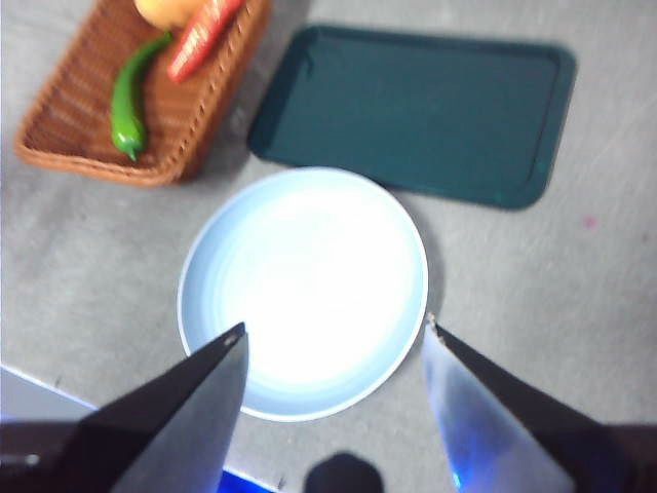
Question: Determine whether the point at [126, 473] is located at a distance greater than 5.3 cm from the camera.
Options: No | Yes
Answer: Yes

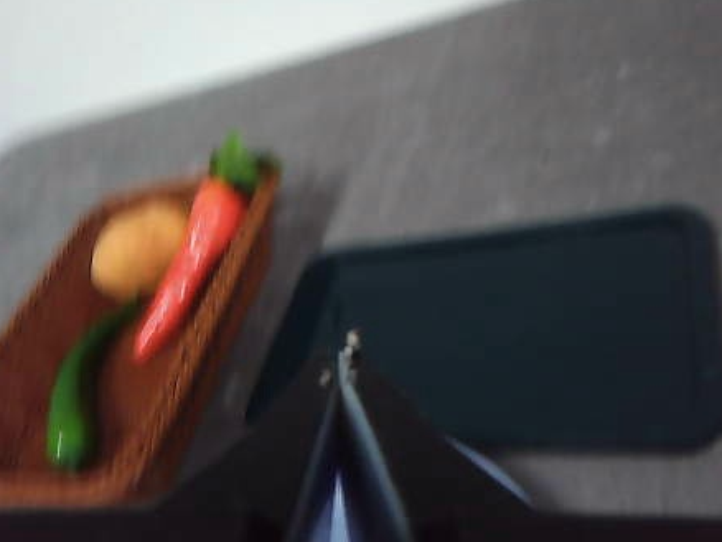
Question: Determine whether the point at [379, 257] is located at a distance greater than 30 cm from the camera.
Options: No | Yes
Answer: Yes

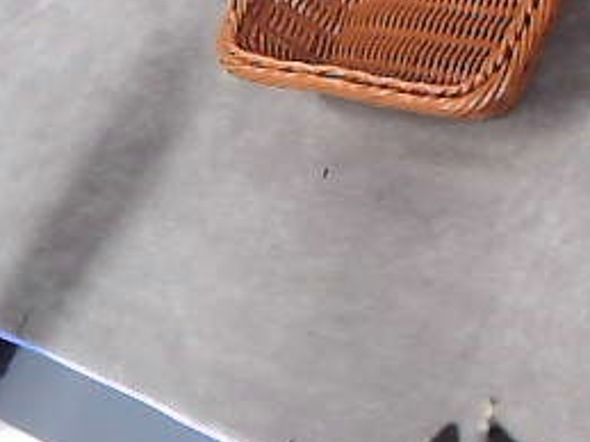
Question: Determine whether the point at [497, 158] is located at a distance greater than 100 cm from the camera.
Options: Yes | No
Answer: No

